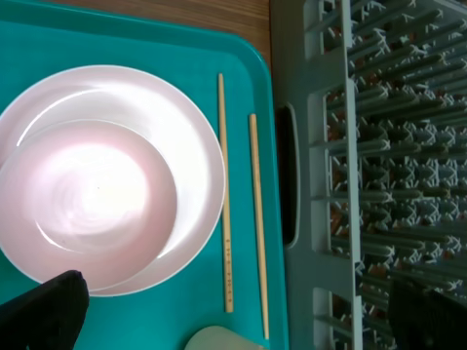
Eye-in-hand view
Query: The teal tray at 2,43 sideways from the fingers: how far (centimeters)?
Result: left 18.0 centimeters
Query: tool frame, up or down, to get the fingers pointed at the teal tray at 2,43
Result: up
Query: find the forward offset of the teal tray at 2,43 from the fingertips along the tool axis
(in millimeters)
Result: about 188 millimeters
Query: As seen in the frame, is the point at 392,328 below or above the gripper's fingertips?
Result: below
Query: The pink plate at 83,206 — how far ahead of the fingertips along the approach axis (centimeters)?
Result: about 14.9 centimeters
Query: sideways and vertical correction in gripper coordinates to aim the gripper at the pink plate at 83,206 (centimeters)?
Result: left 12.6 centimeters, down 6.3 centimeters
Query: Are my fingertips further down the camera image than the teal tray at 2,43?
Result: yes
